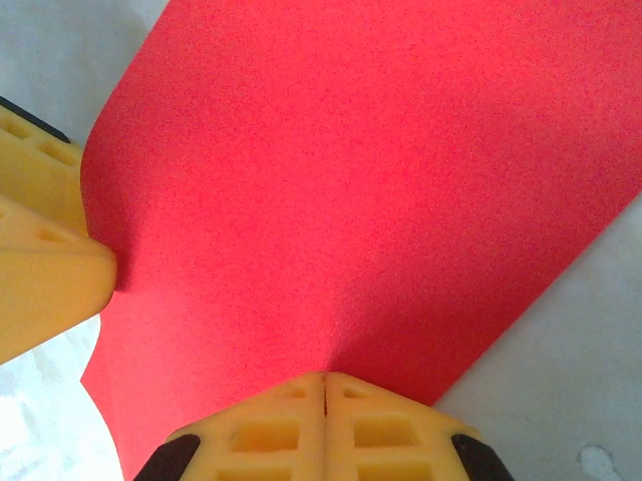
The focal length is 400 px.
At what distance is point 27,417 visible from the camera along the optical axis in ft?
0.595

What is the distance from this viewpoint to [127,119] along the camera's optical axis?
116 millimetres

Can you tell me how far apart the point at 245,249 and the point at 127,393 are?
76 mm

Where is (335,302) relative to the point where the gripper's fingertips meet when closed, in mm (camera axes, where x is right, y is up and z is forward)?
(3, 22, -4)

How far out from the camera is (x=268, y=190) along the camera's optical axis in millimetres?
95

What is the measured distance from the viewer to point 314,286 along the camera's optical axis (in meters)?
0.091

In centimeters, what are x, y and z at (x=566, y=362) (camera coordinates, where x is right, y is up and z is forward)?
(4.3, -2.1, 6.9)

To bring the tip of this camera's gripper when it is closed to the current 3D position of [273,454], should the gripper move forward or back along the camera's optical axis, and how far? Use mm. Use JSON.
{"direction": "back", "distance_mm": 34}

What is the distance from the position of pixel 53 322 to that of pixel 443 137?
0.287 ft

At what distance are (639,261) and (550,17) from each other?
0.042 m

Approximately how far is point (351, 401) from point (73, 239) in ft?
0.222

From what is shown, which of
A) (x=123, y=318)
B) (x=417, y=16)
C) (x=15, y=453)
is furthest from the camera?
(x=15, y=453)

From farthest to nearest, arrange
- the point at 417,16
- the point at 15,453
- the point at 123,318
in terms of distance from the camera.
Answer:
the point at 15,453, the point at 123,318, the point at 417,16

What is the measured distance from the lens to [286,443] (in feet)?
0.235

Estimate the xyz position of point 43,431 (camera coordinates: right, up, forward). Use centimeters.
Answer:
(-12.4, -8.4, 17.5)

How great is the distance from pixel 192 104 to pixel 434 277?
0.076 metres

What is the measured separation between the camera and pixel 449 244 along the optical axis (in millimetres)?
75

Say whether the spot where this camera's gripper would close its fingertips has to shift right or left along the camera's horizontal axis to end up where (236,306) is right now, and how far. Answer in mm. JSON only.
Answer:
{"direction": "left", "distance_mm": 23}

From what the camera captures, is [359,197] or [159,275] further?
[159,275]

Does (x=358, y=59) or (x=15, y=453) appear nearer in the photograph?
(x=358, y=59)

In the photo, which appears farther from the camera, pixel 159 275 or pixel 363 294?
pixel 159 275

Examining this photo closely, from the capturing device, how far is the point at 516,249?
70 mm

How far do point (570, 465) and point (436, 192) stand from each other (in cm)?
5.5

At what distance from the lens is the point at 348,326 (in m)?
0.088

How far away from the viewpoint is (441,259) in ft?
0.249

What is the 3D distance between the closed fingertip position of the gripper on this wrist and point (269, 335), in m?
0.020

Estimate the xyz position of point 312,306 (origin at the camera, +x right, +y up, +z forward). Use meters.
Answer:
(-0.002, -0.014, 0.092)
